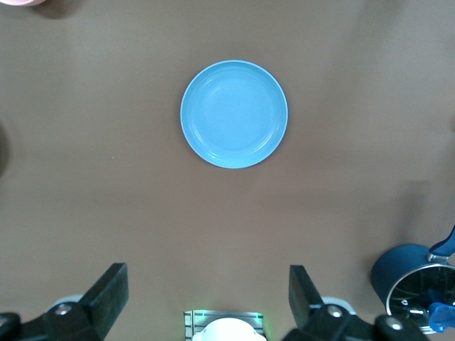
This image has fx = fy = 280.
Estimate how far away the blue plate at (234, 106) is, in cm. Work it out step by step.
Actual size ≈ 20.0 cm
Edge pixels: (234, 60), (234, 168)
Apparent size = 168 - 60 = 108 px
Depth = focal length * actual size / apparent size = 280 * 20.0 / 108 = 51.9 cm
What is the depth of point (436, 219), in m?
0.583
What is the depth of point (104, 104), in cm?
53.2
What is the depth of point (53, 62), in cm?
51.3
